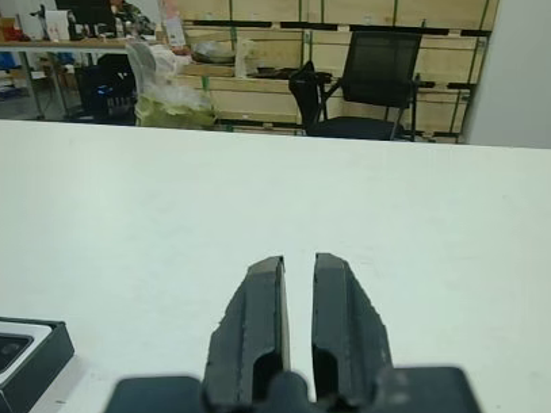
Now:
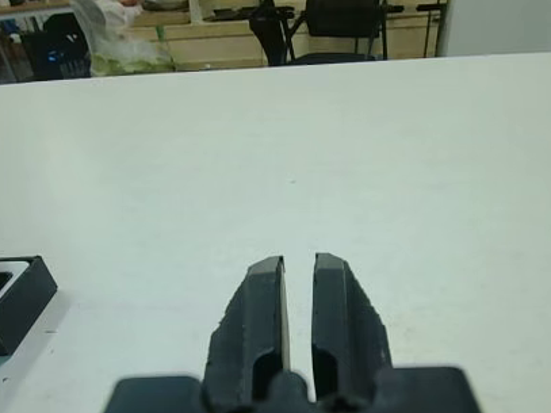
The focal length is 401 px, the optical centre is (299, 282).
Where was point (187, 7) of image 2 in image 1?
[233, 62]
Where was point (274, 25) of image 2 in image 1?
[311, 87]
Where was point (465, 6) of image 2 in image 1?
[493, 90]
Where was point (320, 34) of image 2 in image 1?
[353, 100]
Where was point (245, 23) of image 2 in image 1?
[285, 83]
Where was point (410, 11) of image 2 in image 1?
[441, 88]
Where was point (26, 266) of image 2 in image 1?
[48, 331]
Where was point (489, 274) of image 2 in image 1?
[510, 394]
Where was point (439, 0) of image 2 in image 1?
[469, 80]
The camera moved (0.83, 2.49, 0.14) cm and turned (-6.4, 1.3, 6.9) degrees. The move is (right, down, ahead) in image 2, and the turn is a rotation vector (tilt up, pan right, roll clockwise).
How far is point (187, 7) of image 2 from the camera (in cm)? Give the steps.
Match in image 1: (233, 62)
Lens distortion: small
With the camera's turn undone = (233, 62) rotated by (6.4, -1.3, -6.9) degrees = (188, 10)
Parallax in y = 10 - 7 = 3 px, too small to triangulate
Estimated depth ≈ 289.1 cm
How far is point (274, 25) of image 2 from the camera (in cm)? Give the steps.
Match in image 1: (311, 87)
Lens distortion: small
With the camera's turn undone = (311, 87) rotated by (6.4, -1.3, -6.9) degrees = (275, 29)
Parallax in y = 29 - 25 = 4 px, too small to triangulate
Estimated depth ≈ 227.4 cm
